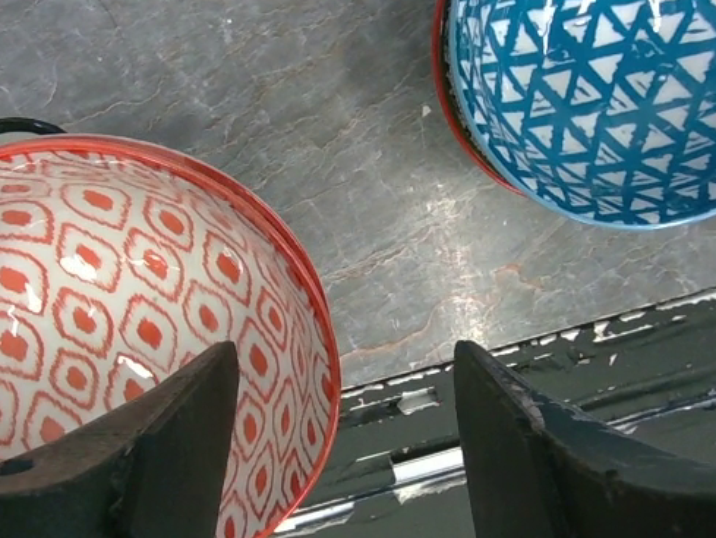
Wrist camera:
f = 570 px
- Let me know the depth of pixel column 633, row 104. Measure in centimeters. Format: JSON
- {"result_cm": 21.1}
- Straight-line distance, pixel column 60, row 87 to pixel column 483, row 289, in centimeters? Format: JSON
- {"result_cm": 21.5}
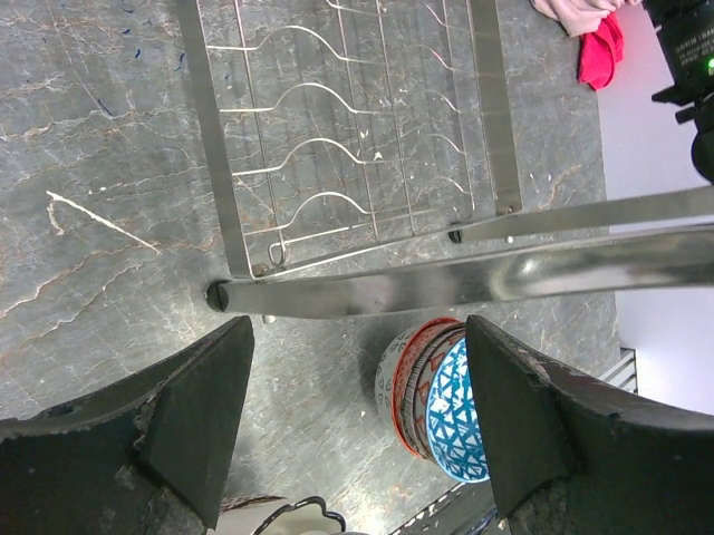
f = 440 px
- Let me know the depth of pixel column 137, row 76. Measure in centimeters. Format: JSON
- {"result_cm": 27.3}
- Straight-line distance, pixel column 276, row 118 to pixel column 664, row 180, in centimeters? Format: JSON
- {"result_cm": 65.4}
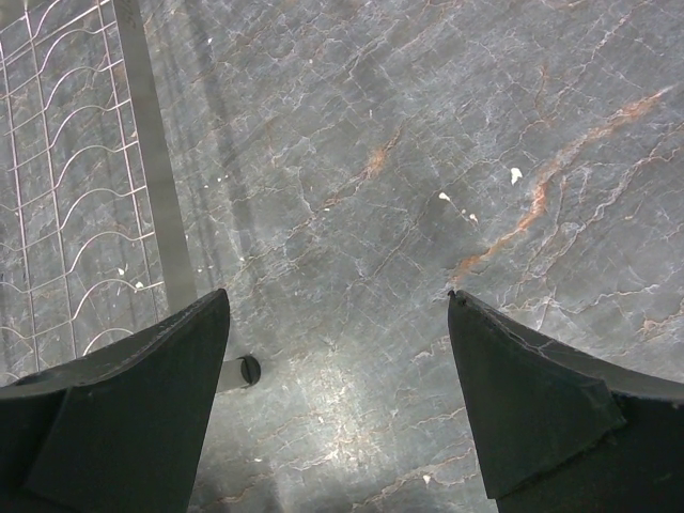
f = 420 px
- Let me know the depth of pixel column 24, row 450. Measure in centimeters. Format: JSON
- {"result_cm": 5.5}
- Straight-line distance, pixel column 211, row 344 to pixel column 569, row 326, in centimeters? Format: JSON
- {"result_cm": 21.7}
